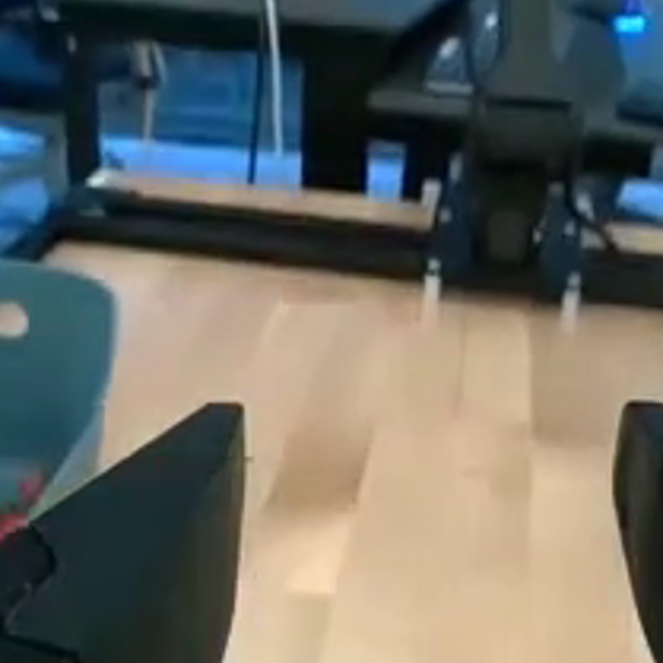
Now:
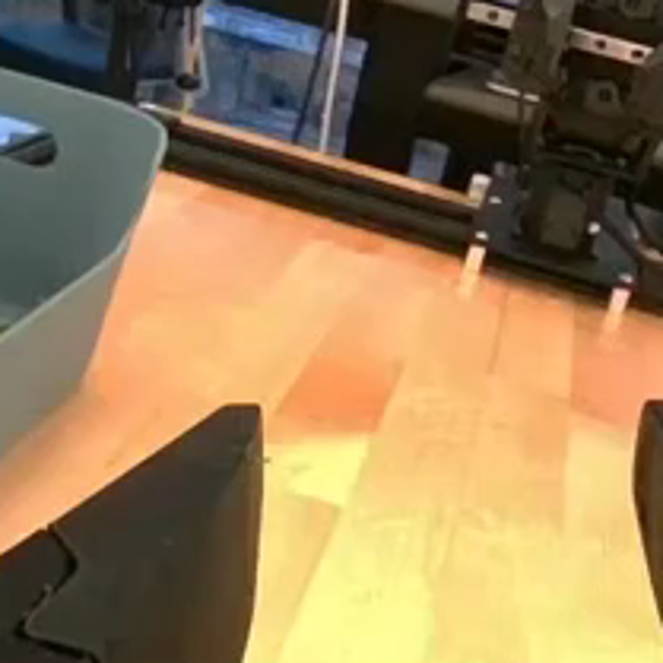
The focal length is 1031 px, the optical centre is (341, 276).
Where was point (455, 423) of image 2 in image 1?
[427, 480]
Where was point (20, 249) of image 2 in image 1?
[12, 407]
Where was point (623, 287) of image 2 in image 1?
[572, 289]
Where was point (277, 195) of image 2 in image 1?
[241, 253]
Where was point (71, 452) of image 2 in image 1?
hidden
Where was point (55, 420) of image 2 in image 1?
hidden
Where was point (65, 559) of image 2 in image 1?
on the gripper
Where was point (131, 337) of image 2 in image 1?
hidden
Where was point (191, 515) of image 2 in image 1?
on the gripper
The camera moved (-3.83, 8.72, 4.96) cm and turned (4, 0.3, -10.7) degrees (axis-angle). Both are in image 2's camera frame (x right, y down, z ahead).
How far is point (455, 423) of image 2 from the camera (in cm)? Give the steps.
Match in image 1: (427, 480)
Lens distortion: small
With the camera's turn undone = (427, 480) rotated by (-4, -0.3, 10.7) degrees = (376, 568)
Disparity in y = 568 − 423 = 145 px
Pixels from centre = 568 − 276 = 292 px
Depth = (focal length × move down − pixels from centre × move ahead) / disparity = (1031 × 8.72 − 292 × 4.96) / 145 = (8990.32 − 1448.32) / 145 = 7542 / 145 = 52.0 cm
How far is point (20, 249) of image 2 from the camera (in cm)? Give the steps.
Match in image 1: (12, 407)
Lens distortion: small
With the camera's turn undone = (12, 407) rotated by (-4, -0.3, 10.7) degrees = (-23, 416)
Disparity in y = 416 − 249 = 167 px
Pixels from centre = 416 − 276 = 140 px
Depth = (focal length × move down − pixels from centre × move ahead) / disparity = (1031 × 8.72 − 140 × 4.96) / 167 = (8990.32 − 694.4) / 167 = 8295.92 / 167 = 49.7 cm
